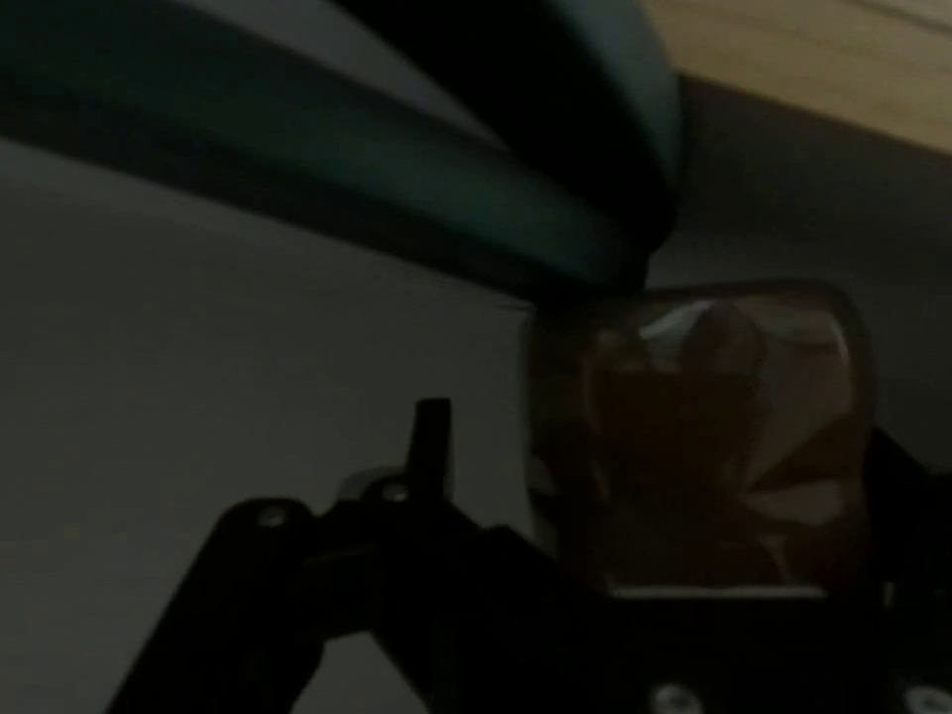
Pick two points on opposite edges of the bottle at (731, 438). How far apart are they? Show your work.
True size ≈ 6.0 cm
Edge pixels: (525, 440), (868, 438)
Size in pixels = sqrt((868 - 525)^2 + (440 - 438)^2) = 343 px
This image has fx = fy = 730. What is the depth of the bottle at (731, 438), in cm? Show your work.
Depth = focal length * true size / size in pixels = 730 * 6.0 / 343 = 12.8 cm
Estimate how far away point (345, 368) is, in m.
0.343
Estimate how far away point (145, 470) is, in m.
0.340
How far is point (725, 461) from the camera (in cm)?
12.8
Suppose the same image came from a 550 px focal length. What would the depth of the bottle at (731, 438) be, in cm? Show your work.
Depth = focal length * true size / size in pixels = 550 * 6.0 / 343 = 9.6 cm
